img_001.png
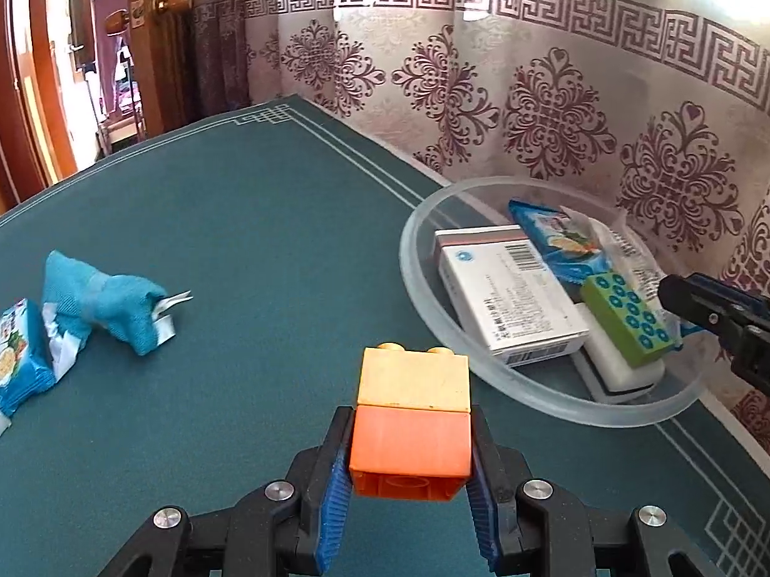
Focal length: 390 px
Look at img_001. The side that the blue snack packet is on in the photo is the right.
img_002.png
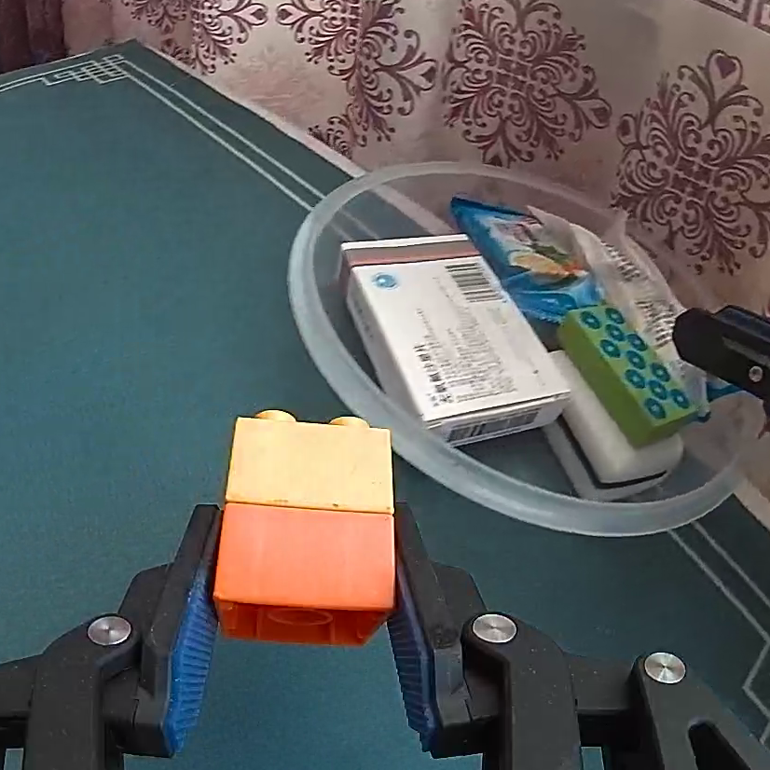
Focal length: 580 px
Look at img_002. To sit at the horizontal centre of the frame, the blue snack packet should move left.
